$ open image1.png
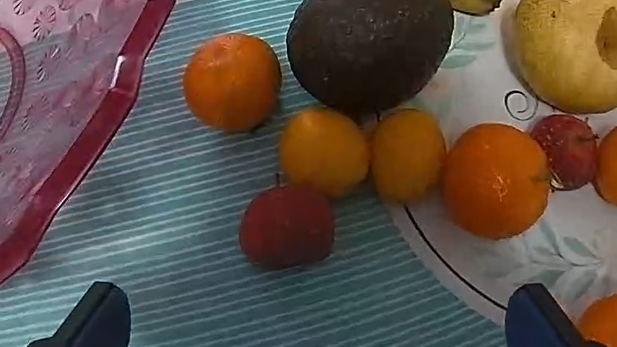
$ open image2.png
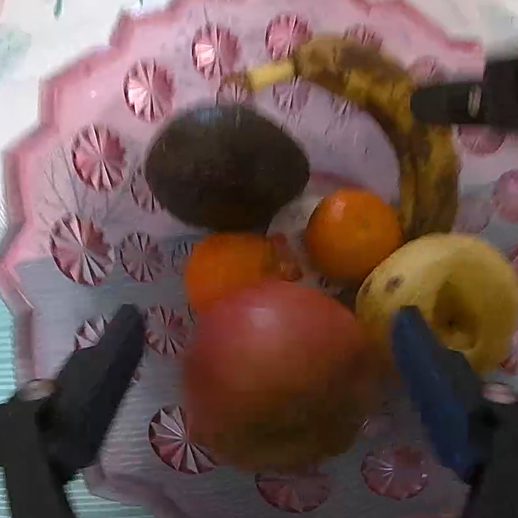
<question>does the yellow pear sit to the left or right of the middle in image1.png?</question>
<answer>Right</answer>
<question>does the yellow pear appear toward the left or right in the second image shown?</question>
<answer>Right</answer>
